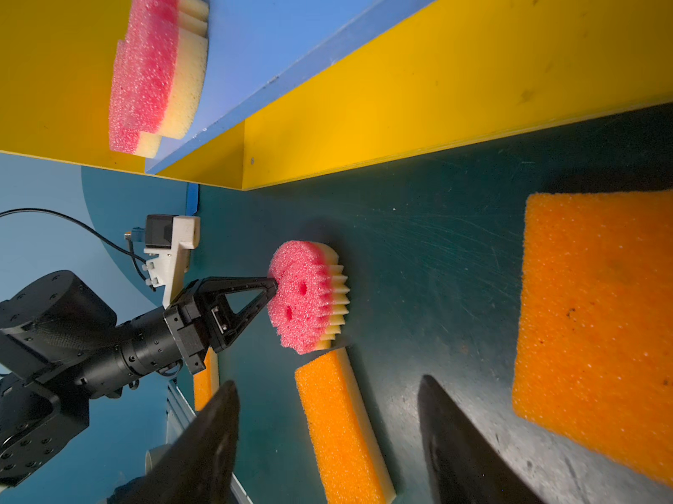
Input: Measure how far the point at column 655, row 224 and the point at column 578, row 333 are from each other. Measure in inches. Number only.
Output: 2.2
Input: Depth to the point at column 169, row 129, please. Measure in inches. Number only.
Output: 8.2
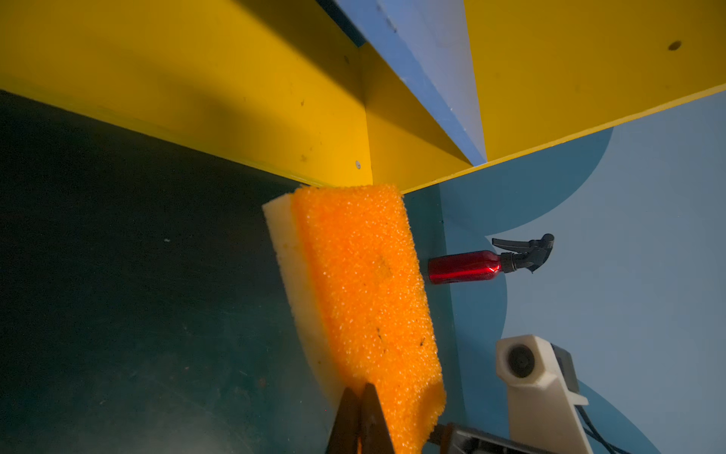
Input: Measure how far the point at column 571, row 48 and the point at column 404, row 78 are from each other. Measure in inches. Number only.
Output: 7.2
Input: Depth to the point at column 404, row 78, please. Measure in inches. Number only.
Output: 4.9
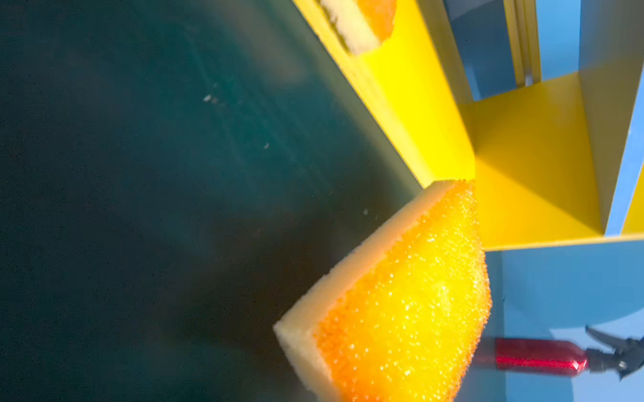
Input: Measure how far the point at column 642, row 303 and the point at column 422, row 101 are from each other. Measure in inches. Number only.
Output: 22.4
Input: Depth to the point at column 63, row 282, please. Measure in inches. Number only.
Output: 2.9
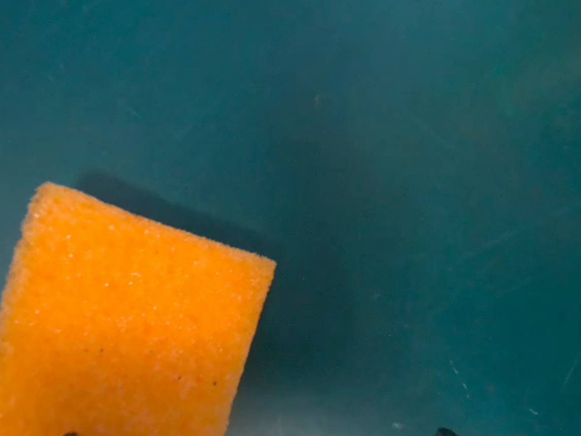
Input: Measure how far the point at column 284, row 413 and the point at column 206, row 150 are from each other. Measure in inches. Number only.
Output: 3.5
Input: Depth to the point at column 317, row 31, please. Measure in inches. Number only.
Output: 5.3
